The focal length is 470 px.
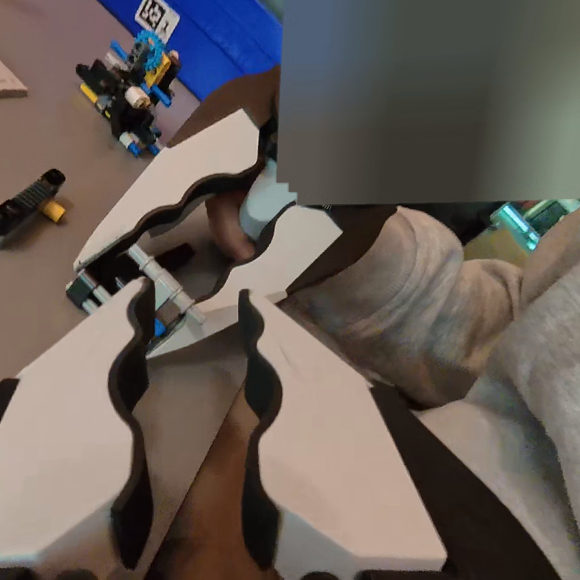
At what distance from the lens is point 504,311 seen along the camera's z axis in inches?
12.54

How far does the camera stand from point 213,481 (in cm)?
17.7

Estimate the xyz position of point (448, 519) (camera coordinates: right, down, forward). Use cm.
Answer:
(2.2, 3.4, 7.1)

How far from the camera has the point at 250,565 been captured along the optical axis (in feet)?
0.535

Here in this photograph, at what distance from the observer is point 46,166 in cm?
22.9

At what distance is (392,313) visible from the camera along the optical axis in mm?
299

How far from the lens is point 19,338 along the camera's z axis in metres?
0.150

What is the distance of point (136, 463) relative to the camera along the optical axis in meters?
0.071

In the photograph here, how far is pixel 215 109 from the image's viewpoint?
211 millimetres

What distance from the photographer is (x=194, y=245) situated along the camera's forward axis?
11.36 inches

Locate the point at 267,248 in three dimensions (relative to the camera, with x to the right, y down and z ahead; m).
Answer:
(-0.011, -0.016, 0.203)
